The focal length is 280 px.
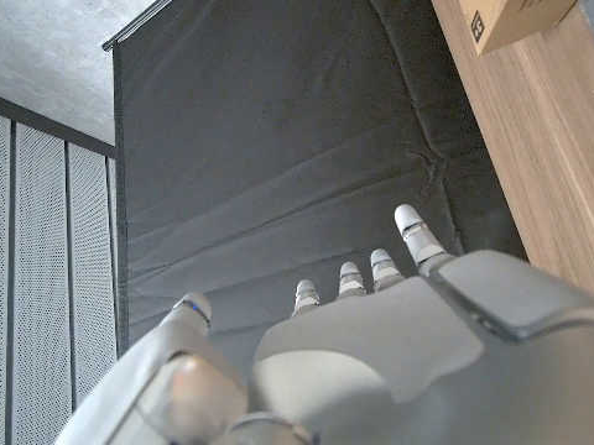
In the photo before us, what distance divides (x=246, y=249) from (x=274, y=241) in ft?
0.211

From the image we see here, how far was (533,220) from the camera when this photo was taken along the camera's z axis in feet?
1.181

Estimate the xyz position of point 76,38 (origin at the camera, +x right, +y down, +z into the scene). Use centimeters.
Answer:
(-79.3, -60.7, 103.4)

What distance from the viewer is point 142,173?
756 millimetres

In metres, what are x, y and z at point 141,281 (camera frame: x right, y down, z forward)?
(-0.376, 0.132, 0.679)

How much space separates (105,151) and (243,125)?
3.973 feet

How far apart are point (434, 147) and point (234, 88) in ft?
1.571

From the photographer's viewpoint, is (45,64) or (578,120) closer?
(578,120)

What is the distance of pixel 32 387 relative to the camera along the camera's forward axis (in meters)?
1.020

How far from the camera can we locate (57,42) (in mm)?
1035

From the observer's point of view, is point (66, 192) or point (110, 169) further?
point (110, 169)

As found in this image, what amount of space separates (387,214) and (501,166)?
0.600 ft

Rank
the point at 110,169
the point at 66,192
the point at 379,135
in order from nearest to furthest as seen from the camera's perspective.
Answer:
1. the point at 379,135
2. the point at 66,192
3. the point at 110,169

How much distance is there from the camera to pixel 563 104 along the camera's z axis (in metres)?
0.255

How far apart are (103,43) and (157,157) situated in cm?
54.1

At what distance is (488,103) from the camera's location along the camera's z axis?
0.403 m

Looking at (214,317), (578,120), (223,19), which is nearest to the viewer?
(578,120)

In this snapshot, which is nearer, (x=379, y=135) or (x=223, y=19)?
(x=379, y=135)

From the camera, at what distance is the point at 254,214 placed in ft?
1.955

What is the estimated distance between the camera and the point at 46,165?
4.087 ft

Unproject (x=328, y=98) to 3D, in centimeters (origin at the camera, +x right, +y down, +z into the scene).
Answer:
(6.7, -23.9, 58.0)

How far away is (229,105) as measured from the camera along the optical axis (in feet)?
2.236

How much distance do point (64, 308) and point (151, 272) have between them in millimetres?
799
